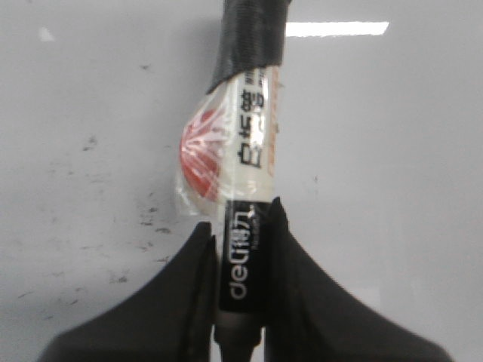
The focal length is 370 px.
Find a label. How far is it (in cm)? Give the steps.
Pixel: (244, 277)
Edges: (241, 311), (249, 201)
Span in the image = √((249 − 241)² + (311 − 201)²) = 110 px
True span ≈ 2.9 cm
Distance = focal length × true span / span in the image = 370 × 2.9 / 110 = 9.8 cm
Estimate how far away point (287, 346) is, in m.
0.07
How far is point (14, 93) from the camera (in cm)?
15.2
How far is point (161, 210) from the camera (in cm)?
17.0
